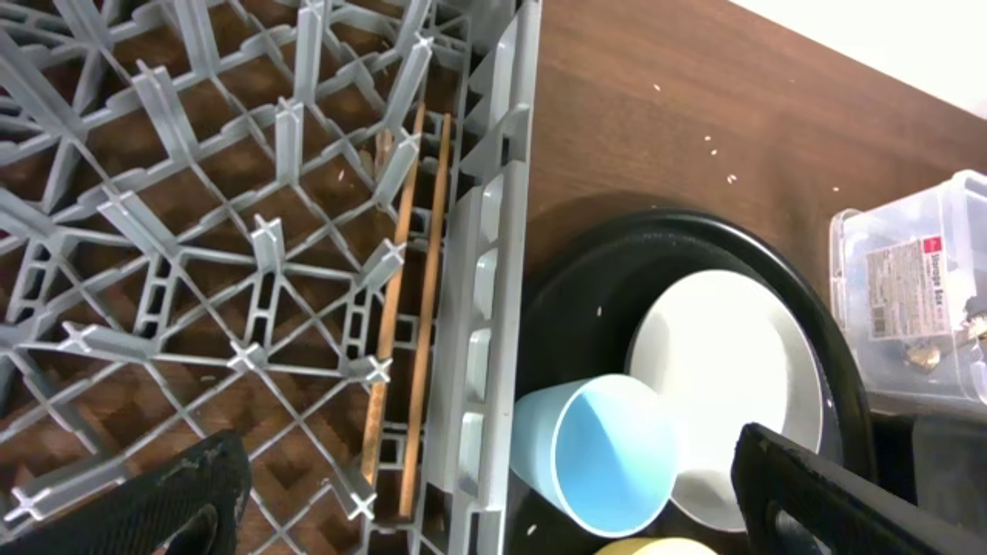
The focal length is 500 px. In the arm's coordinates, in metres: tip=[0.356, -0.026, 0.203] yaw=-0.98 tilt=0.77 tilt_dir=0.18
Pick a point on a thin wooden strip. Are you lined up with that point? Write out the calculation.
Thin wooden strip: pixel (426, 315)
Going straight down, the gripper lands at: (362, 417)
Offset right in the image ~ 0.033 m
Offset up in the image ~ 0.058 m
Image right, in the arm's axes = (cos(yaw), sin(yaw)) = (cos(-0.98), sin(-0.98)) = (0.557, -0.830)
Image up, in the arm's axes = (-sin(yaw), cos(yaw)) = (0.830, 0.557)
Move = offset right * image right + offset up * image up = 0.033 * (0.557, -0.830) + 0.058 * (0.830, 0.557) = (0.067, 0.005) m
Target = tip + move = (0.356, -0.026) + (0.067, 0.005) = (0.423, -0.021) m
Length of the move = sqrt(0.067**2 + 0.005**2) = 0.067 m
Lined up (within 0.02 m)? 0.067 >= 0.02, so no
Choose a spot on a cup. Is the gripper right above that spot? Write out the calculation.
Cup: pixel (594, 433)
Going straight down, the gripper lands at: (362, 417)
Offset right in the image ~ 0.137 m
Offset up in the image ~ -0.010 m
Image right, in the arm's axes = (cos(yaw), sin(yaw)) = (cos(-0.98), sin(-0.98)) = (0.557, -0.830)
Image up, in the arm's axes = (-sin(yaw), cos(yaw)) = (0.830, 0.557)
Move = offset right * image right + offset up * image up = 0.137 * (0.557, -0.830) + (-0.010) * (0.830, 0.557) = (0.068, -0.119) m
Target = tip + move = (0.356, -0.026) + (0.068, -0.119) = (0.424, -0.145) m
Length of the move = sqrt(0.068**2 + (-0.119)**2) = 0.137 m
Lined up (within 0.02 m)? 0.137 >= 0.02, so no
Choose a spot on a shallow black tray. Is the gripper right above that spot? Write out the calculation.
Shallow black tray: pixel (611, 272)
Going straight down, the gripper lands at: (362, 417)
Offset right in the image ~ 0.178 m
Offset up in the image ~ 0.104 m
Image right, in the arm's axes = (cos(yaw), sin(yaw)) = (cos(-0.98), sin(-0.98)) = (0.557, -0.830)
Image up, in the arm's axes = (-sin(yaw), cos(yaw)) = (0.830, 0.557)
Move = offset right * image right + offset up * image up = 0.178 * (0.557, -0.830) + 0.104 * (0.830, 0.557) = (0.185, -0.090) m
Target = tip + move = (0.356, -0.026) + (0.185, -0.090) = (0.541, -0.116) m
Length of the move = sqrt(0.185**2 + (-0.090)**2) = 0.206 m
Lined up (within 0.02 m)? 0.206 >= 0.02, so no
